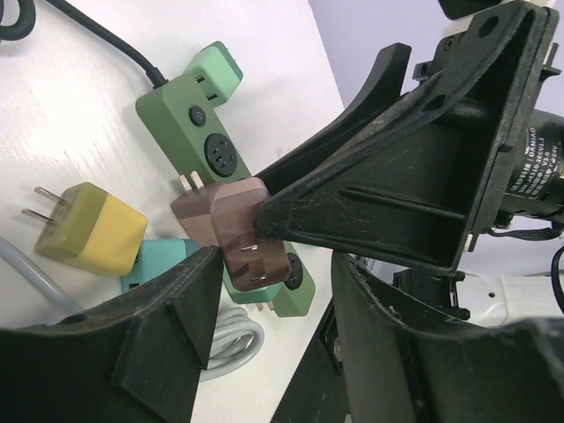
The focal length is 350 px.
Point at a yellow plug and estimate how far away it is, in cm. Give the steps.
Position in the image: (92, 233)
Edge pixels: (68, 263), (96, 187)
Apparent span = √((96 − 68)² + (263 − 187)²) = 81 px
Physical span ≈ 4.3 cm
Depth = focal length × physical span / apparent span = 350 × 4.3 / 81 = 18.6 cm
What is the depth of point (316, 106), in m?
0.533
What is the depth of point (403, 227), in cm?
14.2
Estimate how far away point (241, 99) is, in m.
0.364
